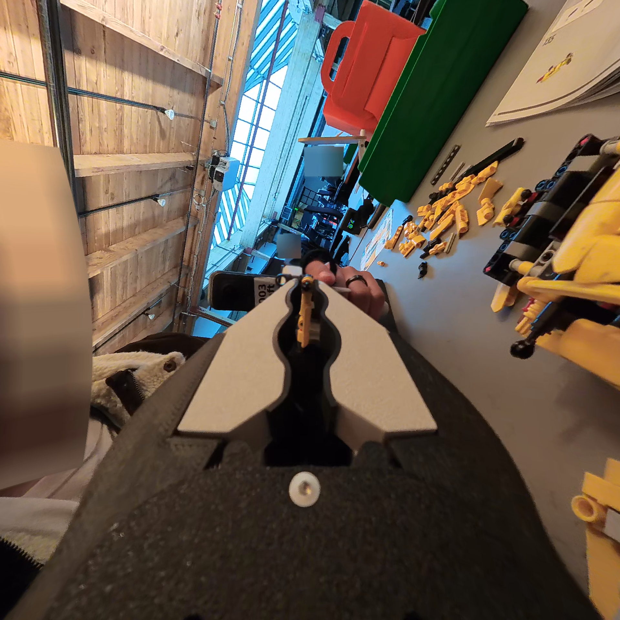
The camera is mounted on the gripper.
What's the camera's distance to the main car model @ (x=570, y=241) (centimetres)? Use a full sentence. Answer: The camera sees the main car model @ (x=570, y=241) at a depth of 8.0 centimetres.
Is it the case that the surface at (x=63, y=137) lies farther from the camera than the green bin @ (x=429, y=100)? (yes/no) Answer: yes
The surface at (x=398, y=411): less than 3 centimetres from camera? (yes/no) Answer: no
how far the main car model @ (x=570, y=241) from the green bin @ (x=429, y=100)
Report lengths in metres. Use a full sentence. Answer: The estimated distance from the green bin @ (x=429, y=100) to the main car model @ (x=570, y=241) is 0.440 metres.
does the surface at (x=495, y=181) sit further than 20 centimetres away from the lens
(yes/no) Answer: yes
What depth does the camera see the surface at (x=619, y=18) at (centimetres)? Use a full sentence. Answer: The surface at (x=619, y=18) has a depth from the camera of 18.3 centimetres.
